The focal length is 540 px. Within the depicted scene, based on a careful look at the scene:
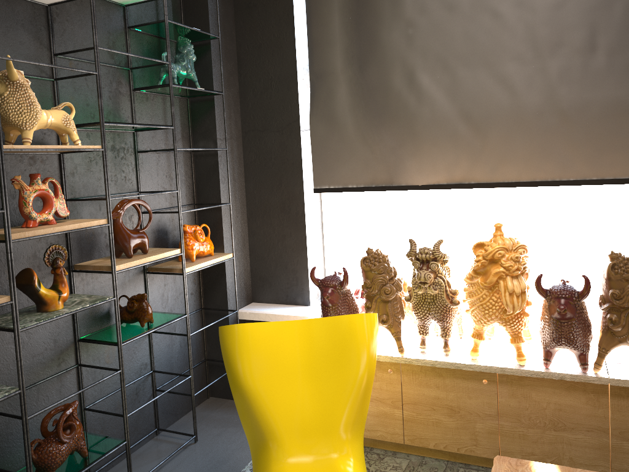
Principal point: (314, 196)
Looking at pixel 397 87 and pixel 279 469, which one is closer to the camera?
pixel 279 469

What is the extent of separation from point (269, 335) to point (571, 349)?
130 centimetres

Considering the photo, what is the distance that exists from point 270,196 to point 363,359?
169 cm

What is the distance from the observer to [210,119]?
11.1 ft

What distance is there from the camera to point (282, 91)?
11.5 feet

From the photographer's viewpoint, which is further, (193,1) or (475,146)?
(193,1)

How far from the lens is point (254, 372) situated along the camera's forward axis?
6.80 feet

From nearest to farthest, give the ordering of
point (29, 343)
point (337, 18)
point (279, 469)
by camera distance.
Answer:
point (279, 469) → point (29, 343) → point (337, 18)

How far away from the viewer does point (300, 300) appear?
3577 millimetres

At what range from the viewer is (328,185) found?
11.3ft

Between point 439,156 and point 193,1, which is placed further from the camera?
point 193,1

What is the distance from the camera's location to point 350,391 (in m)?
2.09

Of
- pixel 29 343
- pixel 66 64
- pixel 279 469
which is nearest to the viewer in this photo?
pixel 279 469

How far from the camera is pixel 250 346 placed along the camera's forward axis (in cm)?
208

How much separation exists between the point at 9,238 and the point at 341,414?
140 centimetres

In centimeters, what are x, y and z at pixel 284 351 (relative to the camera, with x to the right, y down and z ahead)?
(-12, 61, 214)

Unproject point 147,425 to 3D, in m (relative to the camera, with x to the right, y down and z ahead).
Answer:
(-0.93, 1.27, 3.02)

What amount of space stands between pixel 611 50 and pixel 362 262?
1.65 metres

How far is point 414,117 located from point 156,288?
5.84 feet

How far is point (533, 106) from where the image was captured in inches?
114

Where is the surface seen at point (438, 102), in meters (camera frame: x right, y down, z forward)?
(0.71, -0.54, 3.09)

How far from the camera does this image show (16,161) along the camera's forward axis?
232cm

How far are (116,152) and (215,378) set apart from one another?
1.62m
